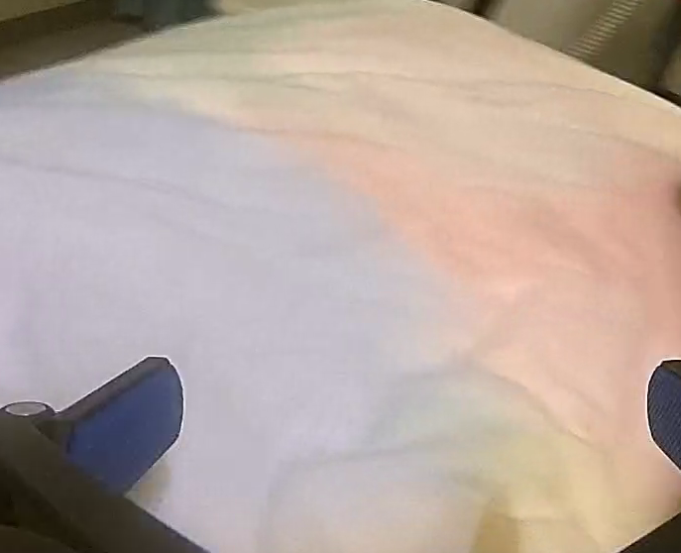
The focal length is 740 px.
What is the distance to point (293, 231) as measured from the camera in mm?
309

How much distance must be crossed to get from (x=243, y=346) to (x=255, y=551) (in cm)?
7.8

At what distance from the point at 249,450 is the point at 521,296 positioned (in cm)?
15.6

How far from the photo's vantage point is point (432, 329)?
11.56 inches

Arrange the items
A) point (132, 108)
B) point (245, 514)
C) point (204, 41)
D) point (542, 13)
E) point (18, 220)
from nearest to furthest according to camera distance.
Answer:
1. point (245, 514)
2. point (18, 220)
3. point (132, 108)
4. point (204, 41)
5. point (542, 13)

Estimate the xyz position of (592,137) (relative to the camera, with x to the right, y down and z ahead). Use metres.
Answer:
(0.166, -0.091, 0.465)

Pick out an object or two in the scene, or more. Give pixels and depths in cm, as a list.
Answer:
- bed (113, 193): 28.7 cm

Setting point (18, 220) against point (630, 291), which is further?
point (630, 291)

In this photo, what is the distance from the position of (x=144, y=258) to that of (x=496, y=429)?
0.469ft

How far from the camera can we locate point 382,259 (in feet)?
1.03

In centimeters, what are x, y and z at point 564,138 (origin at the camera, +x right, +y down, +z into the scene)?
(14.3, -8.7, 45.3)

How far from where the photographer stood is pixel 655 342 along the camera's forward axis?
1.094 feet

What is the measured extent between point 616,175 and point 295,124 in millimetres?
209

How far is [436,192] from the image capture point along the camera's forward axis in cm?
36.4

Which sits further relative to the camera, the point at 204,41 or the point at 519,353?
the point at 204,41

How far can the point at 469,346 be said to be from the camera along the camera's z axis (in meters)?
0.29

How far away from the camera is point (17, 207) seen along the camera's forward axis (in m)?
0.26

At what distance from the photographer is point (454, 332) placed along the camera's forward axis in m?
0.30
